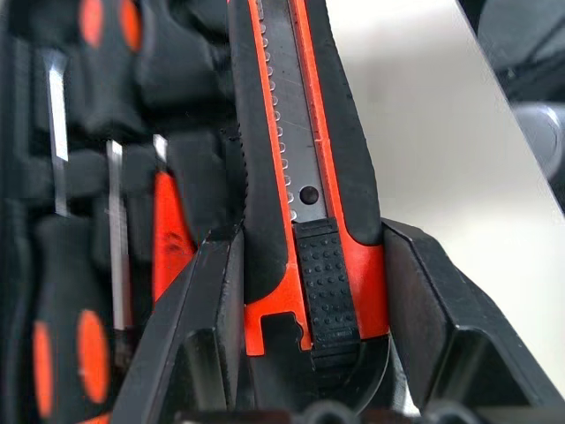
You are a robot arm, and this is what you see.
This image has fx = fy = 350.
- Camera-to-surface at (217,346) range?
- In camera coordinates, the surface at (217,346) has a depth of 61 millimetres.
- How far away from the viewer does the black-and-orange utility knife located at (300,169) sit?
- The depth of the black-and-orange utility knife located at (300,169) is 100 millimetres.
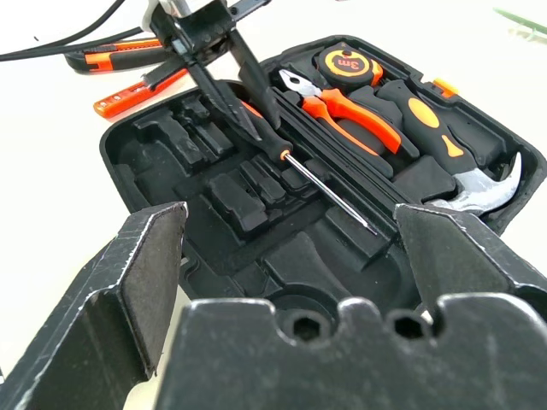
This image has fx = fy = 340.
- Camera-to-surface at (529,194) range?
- In camera coordinates, the surface at (529,194) has a depth of 245 millimetres.
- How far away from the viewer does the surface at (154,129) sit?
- The depth of the surface at (154,129) is 276 millimetres.
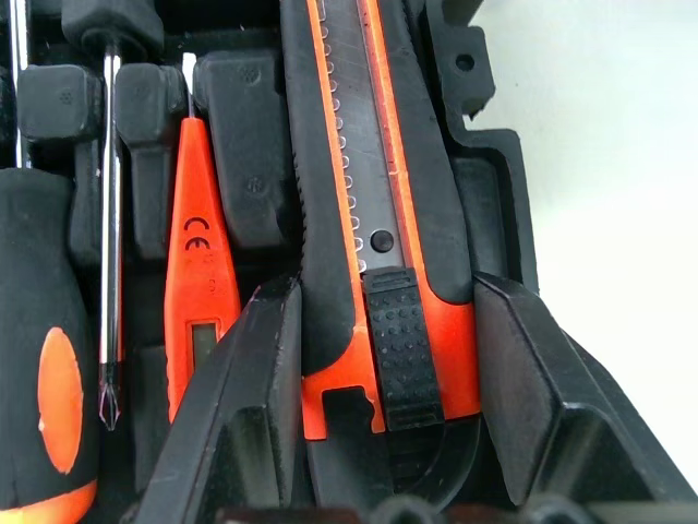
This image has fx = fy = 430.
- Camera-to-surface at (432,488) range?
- In camera coordinates, the surface at (432,488) has a depth of 91 millimetres.
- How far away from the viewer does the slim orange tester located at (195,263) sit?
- The depth of the slim orange tester located at (195,263) is 99 millimetres.
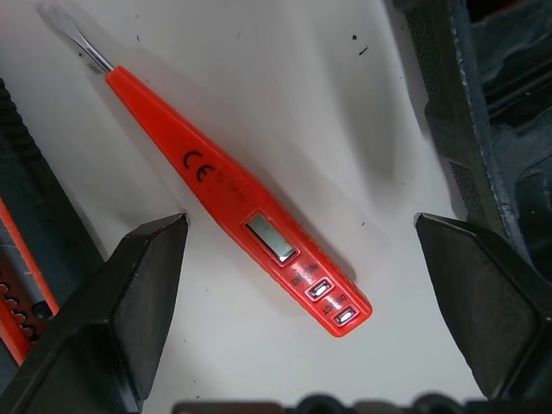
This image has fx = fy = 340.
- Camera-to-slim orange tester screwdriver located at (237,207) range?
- In camera coordinates, the slim orange tester screwdriver located at (237,207) has a depth of 96 millimetres.
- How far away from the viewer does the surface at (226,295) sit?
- The depth of the surface at (226,295) is 113 millimetres.
